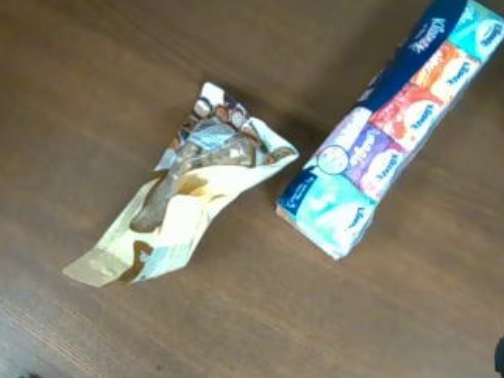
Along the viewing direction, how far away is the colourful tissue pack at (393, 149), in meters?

0.431 meters

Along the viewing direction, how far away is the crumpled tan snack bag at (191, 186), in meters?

0.436 meters

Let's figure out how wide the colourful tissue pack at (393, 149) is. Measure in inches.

2.7 inches

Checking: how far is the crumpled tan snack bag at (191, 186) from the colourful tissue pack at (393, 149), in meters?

0.176 meters

